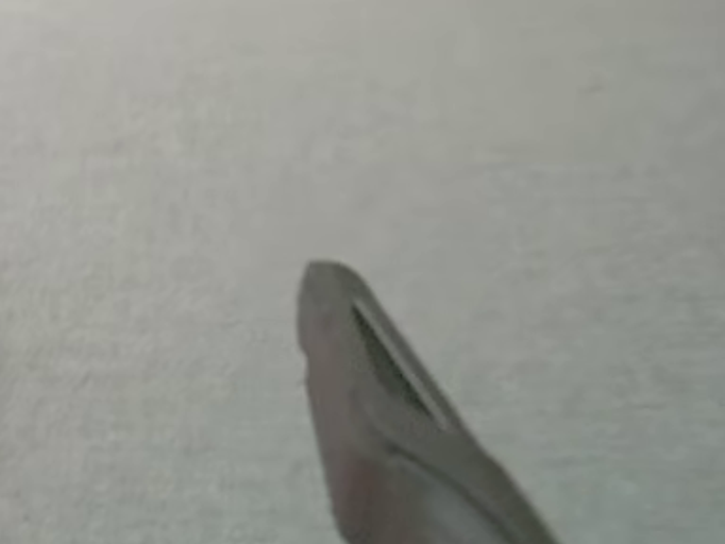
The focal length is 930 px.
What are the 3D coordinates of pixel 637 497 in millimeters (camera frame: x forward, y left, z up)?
(247, -62, -53)

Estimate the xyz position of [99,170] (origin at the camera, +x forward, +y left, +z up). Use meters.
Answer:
(0.322, 0.092, 0.036)

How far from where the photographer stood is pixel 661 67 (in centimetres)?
38.1

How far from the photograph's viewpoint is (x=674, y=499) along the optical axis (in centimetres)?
24.9

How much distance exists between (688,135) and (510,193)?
6.9cm

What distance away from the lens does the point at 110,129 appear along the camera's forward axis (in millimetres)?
340

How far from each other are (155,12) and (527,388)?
25.3 centimetres

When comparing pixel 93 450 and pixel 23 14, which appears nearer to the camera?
pixel 93 450

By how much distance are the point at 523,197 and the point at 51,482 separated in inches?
6.82

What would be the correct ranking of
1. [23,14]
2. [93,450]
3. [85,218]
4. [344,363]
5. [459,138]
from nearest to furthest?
1. [344,363]
2. [93,450]
3. [85,218]
4. [459,138]
5. [23,14]

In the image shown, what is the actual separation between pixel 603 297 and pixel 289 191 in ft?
0.324

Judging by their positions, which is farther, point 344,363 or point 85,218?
point 85,218

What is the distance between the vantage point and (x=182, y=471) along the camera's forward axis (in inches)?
9.51

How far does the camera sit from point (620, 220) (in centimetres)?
31.3

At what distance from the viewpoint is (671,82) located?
373 mm

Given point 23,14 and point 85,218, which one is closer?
point 85,218

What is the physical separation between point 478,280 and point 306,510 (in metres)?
0.091

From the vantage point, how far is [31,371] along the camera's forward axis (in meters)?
0.259

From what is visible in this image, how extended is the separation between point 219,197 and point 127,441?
9.9cm

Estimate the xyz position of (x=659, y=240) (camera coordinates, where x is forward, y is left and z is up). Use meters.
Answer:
(0.308, -0.085, 0.010)

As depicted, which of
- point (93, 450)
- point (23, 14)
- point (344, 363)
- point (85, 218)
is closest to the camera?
point (344, 363)

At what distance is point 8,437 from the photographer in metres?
0.244

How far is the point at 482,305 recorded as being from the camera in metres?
0.285
